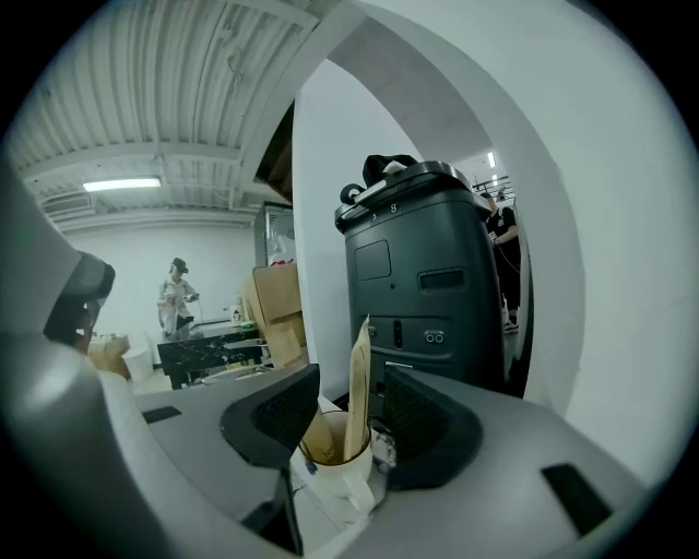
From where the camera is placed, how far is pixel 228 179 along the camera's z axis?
74.53 inches

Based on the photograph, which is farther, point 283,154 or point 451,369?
point 283,154

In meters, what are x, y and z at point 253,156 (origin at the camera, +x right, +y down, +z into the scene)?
(-1.090, -1.430, 1.435)

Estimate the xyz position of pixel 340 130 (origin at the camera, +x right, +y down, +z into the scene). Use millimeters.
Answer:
(-79, -1197, 1018)

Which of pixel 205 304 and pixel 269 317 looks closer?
pixel 269 317

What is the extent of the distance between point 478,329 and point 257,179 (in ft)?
8.83

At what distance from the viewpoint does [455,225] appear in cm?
38.6

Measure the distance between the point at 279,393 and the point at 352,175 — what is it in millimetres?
1275

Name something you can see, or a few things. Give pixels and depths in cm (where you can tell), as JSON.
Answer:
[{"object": "white cup", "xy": [334, 471]}, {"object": "dark grey machine", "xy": [425, 290], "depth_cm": 43.4}]

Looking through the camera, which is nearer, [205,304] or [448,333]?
[448,333]

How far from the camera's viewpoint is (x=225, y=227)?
264.2cm

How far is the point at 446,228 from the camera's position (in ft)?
1.30

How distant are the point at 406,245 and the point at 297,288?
23.16 inches

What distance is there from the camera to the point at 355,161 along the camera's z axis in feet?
3.57

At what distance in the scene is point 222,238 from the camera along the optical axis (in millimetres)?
2601

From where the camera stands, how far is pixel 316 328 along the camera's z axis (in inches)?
29.77

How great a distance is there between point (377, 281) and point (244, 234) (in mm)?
3344

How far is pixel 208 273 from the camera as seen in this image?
7.903 feet
